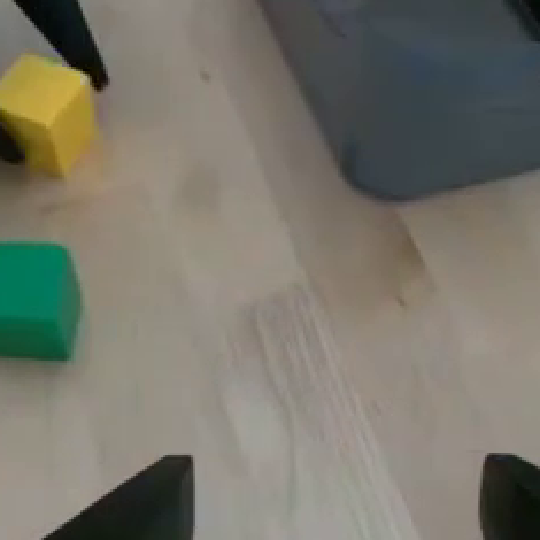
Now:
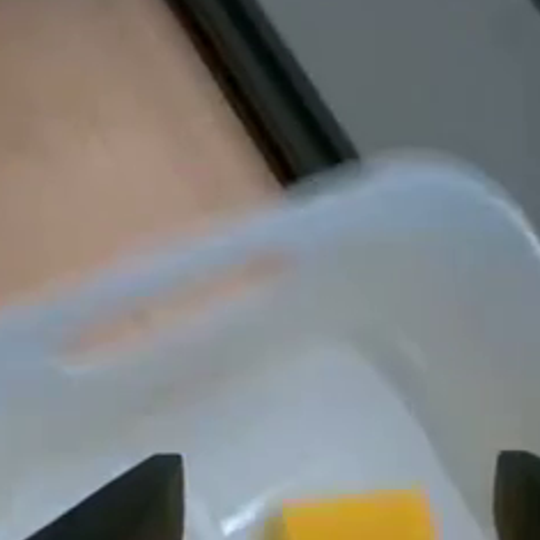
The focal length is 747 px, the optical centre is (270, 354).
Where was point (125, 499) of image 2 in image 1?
on the gripper
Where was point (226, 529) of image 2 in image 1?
out of view
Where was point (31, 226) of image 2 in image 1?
out of view
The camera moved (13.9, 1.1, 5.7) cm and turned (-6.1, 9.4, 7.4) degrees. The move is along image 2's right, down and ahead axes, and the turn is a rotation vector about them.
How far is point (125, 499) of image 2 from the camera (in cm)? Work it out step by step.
In image 1: it moves with the camera, so can't triangulate
Depth: about 8.8 cm
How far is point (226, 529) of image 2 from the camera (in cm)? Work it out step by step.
In image 1: out of view, so can't triangulate
Depth: about 20.1 cm
